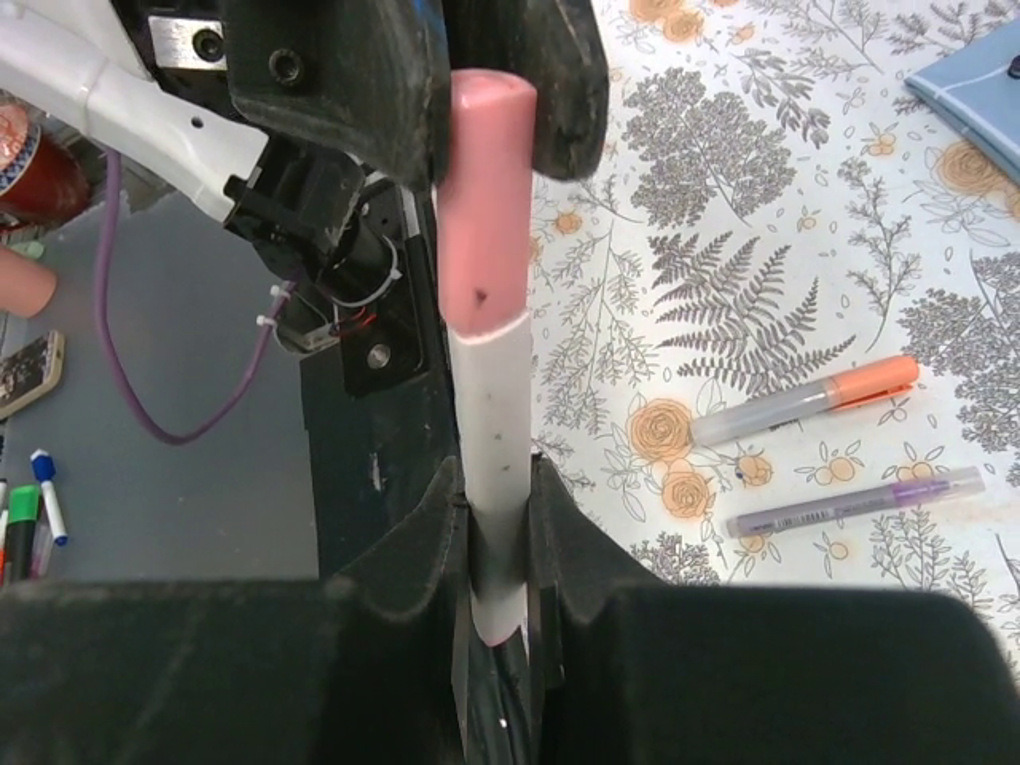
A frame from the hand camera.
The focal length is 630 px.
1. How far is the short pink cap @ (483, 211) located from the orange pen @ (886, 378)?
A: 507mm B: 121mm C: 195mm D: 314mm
D
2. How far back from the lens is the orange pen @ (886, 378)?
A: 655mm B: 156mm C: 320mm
C
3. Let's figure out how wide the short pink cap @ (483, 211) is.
12mm
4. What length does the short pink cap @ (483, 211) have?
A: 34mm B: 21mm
A
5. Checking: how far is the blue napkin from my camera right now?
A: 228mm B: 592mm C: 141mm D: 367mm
D
